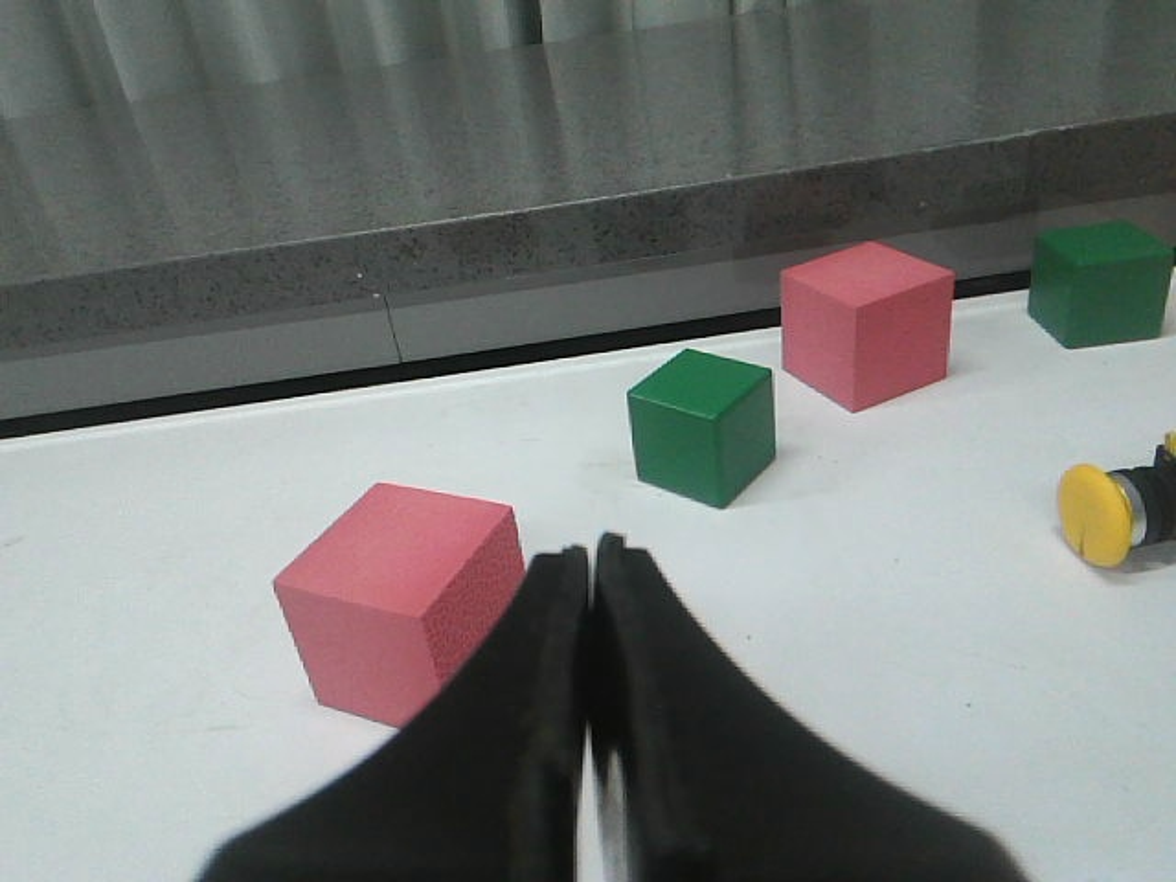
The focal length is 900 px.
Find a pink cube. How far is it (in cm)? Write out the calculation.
Location: (397, 596)
Edges: (309, 679), (496, 503)
Size in the image = √((496 - 309)² + (679 - 503)²) = 257 px
Physical size ≈ 9.2 cm
Depth = focal length × physical size / size in the image = 900 × 9.2 / 257 = 32.2 cm
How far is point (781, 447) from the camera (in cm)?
43.7
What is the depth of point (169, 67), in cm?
107.7
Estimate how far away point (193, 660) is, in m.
0.36
